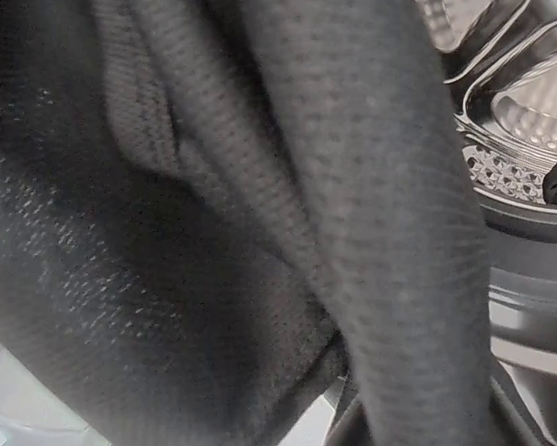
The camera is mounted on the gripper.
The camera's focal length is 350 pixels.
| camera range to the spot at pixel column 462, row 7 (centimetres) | 34 |
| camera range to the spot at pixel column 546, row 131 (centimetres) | 35 |
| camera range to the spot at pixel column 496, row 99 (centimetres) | 39 |
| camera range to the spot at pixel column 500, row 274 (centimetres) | 19 |
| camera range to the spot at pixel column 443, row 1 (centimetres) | 36 |
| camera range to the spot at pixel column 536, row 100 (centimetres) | 34 |
